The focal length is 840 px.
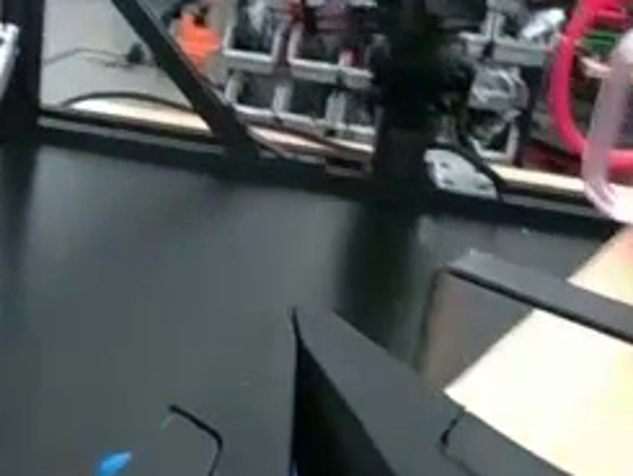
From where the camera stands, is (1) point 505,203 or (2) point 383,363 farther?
(1) point 505,203

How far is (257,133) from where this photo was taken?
0.751 m

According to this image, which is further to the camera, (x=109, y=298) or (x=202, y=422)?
(x=109, y=298)

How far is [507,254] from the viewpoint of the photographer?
2.198 ft

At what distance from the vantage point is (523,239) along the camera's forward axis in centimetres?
71.2

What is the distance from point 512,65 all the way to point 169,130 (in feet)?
5.115

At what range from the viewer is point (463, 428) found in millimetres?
73

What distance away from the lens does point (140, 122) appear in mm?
774

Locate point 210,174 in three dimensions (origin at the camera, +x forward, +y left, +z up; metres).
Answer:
(0.728, 0.095, 0.056)

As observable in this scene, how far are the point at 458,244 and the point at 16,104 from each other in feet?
1.318

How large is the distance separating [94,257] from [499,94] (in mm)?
1772

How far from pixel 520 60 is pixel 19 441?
6.423 feet

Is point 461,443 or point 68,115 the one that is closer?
point 461,443

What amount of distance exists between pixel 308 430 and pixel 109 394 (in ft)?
1.129

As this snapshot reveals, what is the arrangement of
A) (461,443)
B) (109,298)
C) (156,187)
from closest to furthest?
(461,443)
(109,298)
(156,187)

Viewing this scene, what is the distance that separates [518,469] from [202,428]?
0.025 metres

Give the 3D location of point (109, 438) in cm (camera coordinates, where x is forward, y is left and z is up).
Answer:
(38.3, 9.7, -9.3)

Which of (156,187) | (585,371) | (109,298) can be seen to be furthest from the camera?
(156,187)

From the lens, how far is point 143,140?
0.744m

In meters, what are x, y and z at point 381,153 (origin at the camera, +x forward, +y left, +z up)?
(0.746, -0.054, 0.075)

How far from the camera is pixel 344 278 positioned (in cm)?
58.8

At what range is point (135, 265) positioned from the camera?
54.6cm

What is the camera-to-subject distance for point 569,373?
20.0cm
